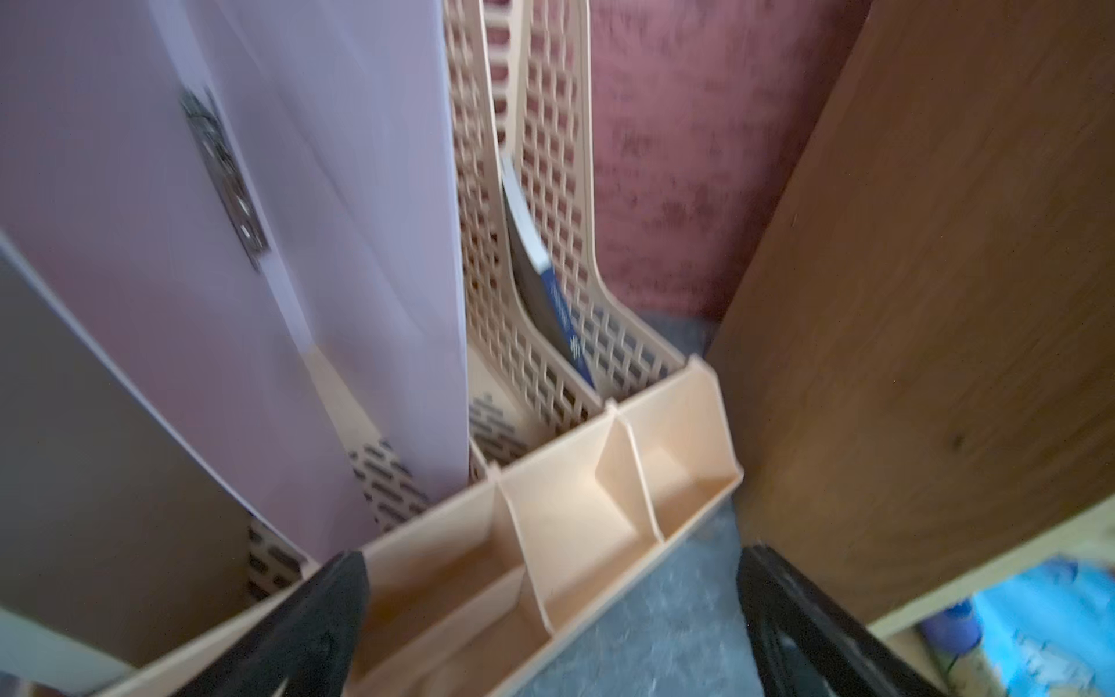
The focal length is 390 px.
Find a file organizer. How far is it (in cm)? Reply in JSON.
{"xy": [513, 589], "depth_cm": 18.9}
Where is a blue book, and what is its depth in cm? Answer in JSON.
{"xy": [532, 265], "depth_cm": 20.2}
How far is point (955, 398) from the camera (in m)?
0.149
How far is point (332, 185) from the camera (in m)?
0.176
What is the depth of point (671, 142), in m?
0.396
